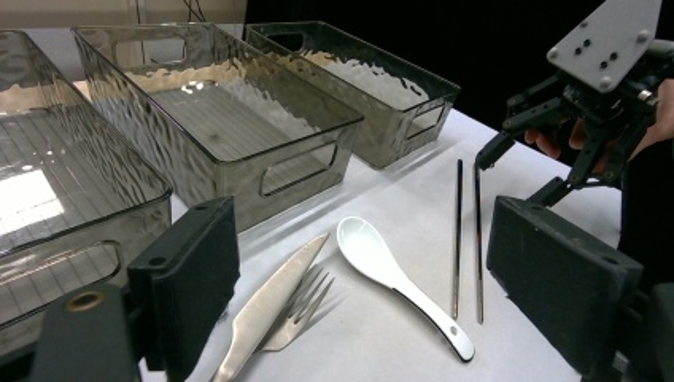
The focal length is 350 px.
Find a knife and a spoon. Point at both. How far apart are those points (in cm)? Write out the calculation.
Knife: at (253, 320), depth ≈ 20.9 cm
Spoon: at (363, 247), depth ≈ 28.2 cm
Gap across the image ≈ 7.9 cm
Depth gap = 28.2 - 20.9 = 7.3 cm
Total distance = √(gap across the image² + depth gap²) = √(7.9² + 7.3²) = 10.8 cm
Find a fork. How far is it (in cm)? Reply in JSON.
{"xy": [302, 304], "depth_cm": 24.3}
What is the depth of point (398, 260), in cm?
29.6
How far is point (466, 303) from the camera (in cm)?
27.6
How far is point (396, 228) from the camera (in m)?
0.327
